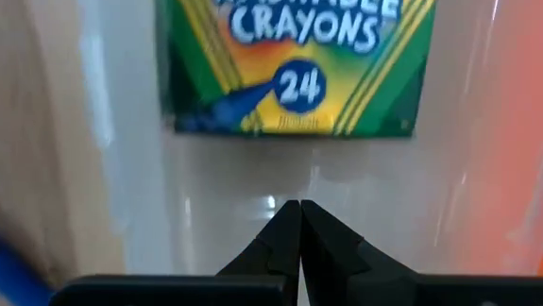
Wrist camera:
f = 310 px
Query: Pixel (401, 197) closer than 10 centimeters to the lens?
Result: no
Query: Pixel (384, 197) closer than 6 centimeters to the lens?
Result: no
Query: Pixel (61, 223) closer than 20 centimeters to the lens?
Result: yes
Query: Pixel (433, 163) closer than 30 centimeters to the lens?
Result: yes
